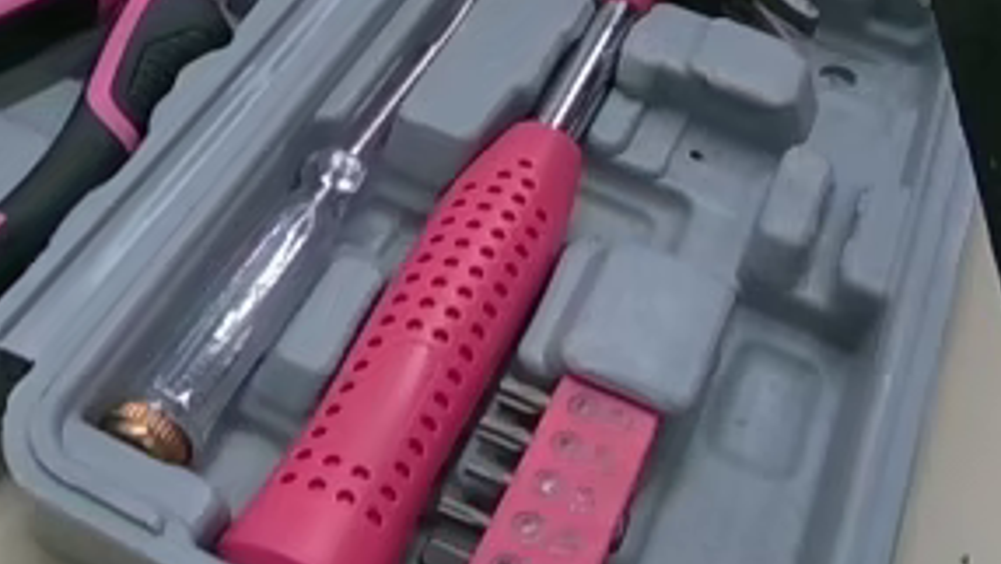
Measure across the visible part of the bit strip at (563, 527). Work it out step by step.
Real size ≈ 1.6 cm
Opposite edges: (502, 499), (610, 549)
Apparent size = √((610 - 502)² + (549 - 499)²) = 119 px
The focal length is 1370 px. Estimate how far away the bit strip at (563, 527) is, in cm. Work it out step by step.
Distance from the camera = focal length · real size / apparent size = 1370 · 1.6 / 119 = 18.4 cm
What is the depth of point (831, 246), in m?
0.242
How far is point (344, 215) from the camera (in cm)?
23.6
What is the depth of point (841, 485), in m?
0.201
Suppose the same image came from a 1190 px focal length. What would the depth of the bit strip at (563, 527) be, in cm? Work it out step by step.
Distance from the camera = focal length · real size / apparent size = 1190 · 1.6 / 119 = 16.0 cm
